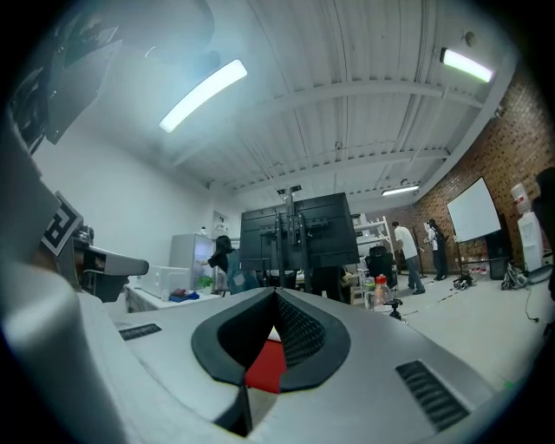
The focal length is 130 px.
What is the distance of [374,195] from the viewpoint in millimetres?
3675

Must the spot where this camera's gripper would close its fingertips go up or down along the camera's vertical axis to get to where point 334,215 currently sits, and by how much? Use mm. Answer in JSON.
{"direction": "up", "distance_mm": 108}

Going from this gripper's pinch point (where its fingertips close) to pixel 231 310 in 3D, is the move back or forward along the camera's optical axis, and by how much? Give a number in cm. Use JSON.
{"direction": "back", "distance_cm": 3.8}

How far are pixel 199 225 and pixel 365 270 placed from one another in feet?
12.315

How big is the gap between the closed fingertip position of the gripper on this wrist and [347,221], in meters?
1.269

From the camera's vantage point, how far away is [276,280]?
196.8cm

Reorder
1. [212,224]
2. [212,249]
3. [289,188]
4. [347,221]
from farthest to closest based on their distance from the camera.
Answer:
[212,224] → [212,249] → [289,188] → [347,221]

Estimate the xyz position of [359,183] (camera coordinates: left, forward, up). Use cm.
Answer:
(-236.6, 334.2, 108.5)

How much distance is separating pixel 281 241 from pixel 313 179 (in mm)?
2477

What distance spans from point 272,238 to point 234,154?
1.857 metres

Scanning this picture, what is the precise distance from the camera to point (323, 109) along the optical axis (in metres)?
1.519

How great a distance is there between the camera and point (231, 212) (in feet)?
10.394

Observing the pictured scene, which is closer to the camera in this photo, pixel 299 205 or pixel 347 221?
pixel 347 221

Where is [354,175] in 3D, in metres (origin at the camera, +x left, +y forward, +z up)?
(-1.998, 3.022, 1.181)

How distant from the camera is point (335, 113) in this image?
5.106ft

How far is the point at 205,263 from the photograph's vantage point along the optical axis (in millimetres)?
1725

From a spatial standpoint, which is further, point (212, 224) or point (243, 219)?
point (212, 224)

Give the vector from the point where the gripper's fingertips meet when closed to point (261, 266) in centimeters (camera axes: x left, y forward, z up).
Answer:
(15.6, 119.4, -41.8)

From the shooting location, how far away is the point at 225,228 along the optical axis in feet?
9.374

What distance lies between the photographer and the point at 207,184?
9.262ft

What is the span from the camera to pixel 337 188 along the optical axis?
3.592 meters

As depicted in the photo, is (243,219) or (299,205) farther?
(243,219)

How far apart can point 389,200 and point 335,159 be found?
10.601 ft

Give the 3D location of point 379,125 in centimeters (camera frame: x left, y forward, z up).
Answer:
(-177.9, 163.3, 167.1)

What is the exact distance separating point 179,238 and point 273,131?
7.374 ft

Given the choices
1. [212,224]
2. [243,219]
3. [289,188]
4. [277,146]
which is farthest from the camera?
[212,224]

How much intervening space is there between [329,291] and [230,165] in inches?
114.10
